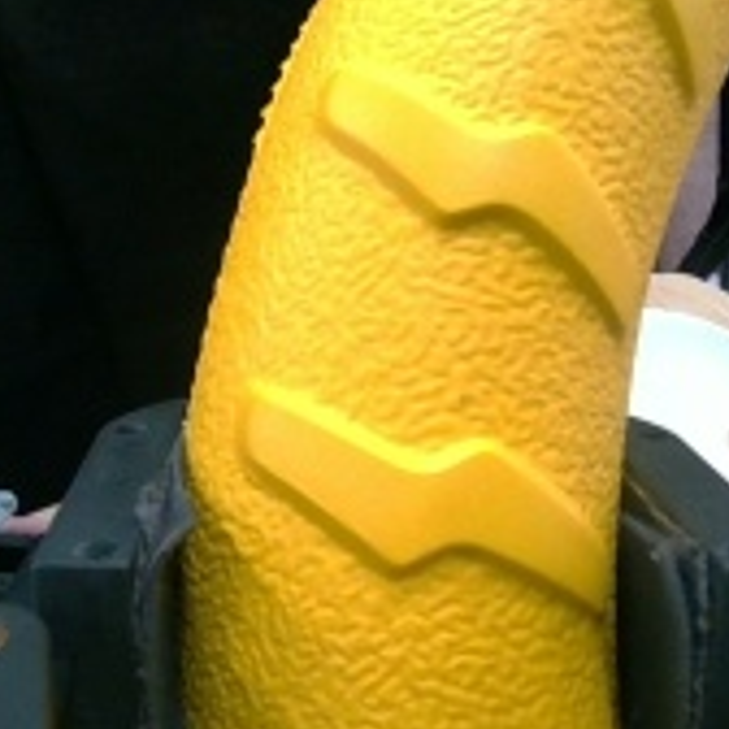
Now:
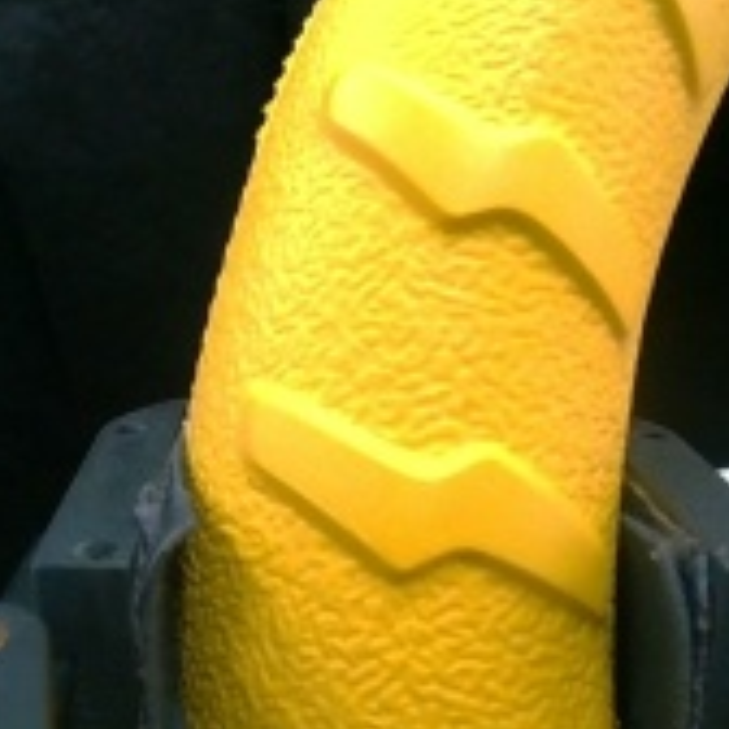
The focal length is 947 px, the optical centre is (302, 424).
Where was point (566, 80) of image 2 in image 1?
moved
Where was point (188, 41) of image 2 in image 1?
out of view
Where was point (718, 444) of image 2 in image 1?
hidden
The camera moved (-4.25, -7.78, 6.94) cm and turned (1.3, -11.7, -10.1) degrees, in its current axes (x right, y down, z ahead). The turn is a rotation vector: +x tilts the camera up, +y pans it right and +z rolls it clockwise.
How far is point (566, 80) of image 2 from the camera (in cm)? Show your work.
Same point in image 1: it moved, so can't triangulate
Estimated depth ≈ 7.2 cm
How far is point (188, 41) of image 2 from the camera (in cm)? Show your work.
Same point in image 1: out of view, so can't triangulate
Estimated depth ≈ 111.1 cm
